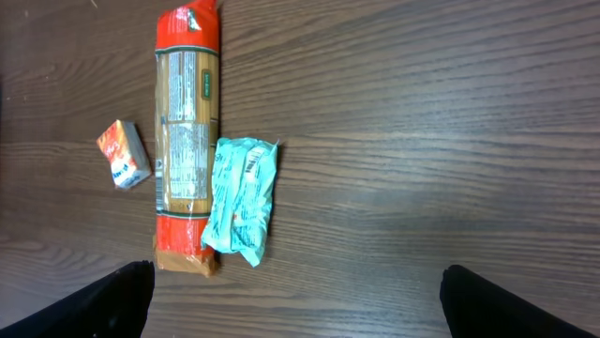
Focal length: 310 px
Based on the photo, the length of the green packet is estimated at 11.9 centimetres.
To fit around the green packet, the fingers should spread 6.1 centimetres.
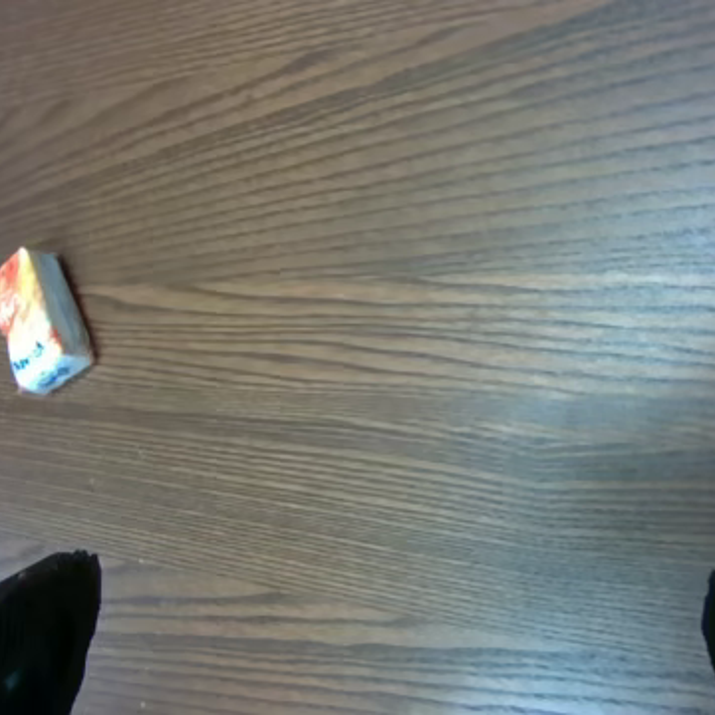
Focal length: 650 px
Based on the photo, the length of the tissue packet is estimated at 8.2 centimetres.
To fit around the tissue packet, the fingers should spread 4.7 centimetres.
